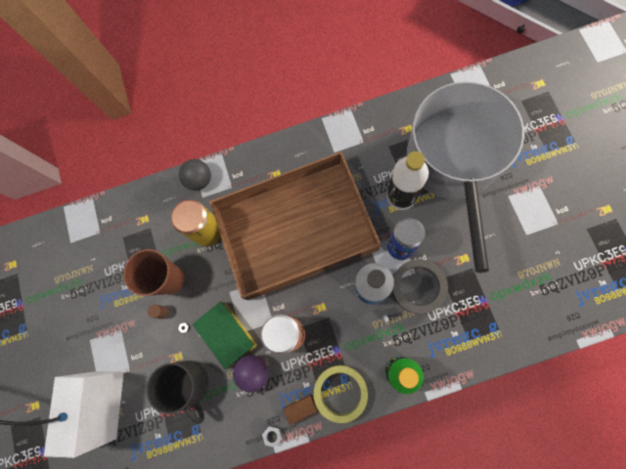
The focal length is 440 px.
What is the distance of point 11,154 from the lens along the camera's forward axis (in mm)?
1589

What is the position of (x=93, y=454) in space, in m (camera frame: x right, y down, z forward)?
(-0.420, 0.422, 0.833)

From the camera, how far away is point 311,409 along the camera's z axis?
80.1 cm

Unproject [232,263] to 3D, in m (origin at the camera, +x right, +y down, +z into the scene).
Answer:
(-0.157, 0.056, 0.845)

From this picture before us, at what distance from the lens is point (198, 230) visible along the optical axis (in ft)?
2.610

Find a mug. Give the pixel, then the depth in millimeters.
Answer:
[177,388], 845 millimeters

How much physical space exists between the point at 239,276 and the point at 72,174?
138.5cm

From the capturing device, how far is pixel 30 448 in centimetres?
84.4

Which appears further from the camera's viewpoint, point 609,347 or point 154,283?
point 609,347

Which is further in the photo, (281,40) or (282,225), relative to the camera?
(281,40)

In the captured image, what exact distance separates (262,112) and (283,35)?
38.6 centimetres

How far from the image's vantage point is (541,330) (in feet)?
2.697

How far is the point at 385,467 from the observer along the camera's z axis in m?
1.519

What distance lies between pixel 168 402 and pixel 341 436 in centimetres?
91.6

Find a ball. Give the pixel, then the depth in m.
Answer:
[195, 174], 0.882 m

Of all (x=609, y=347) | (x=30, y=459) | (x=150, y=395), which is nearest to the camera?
(x=150, y=395)

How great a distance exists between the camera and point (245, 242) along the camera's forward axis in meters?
0.903

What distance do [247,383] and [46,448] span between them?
33.6 cm

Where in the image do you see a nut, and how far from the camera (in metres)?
(268,440), 0.805 metres

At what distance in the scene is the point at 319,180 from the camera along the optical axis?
922 mm
